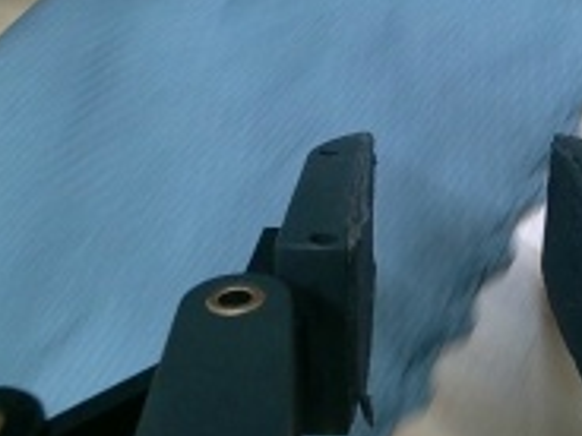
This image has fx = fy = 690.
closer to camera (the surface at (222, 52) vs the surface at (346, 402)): The surface at (346, 402)
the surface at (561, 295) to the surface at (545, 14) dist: 7.3 centimeters
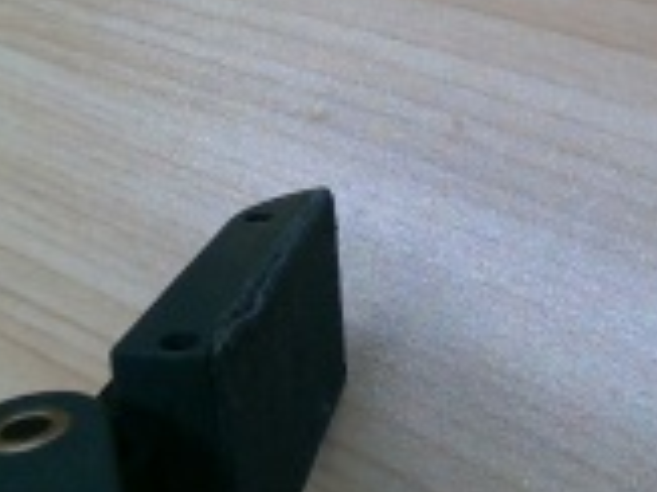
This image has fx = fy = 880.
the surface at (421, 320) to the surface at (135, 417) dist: 4.7 centimeters
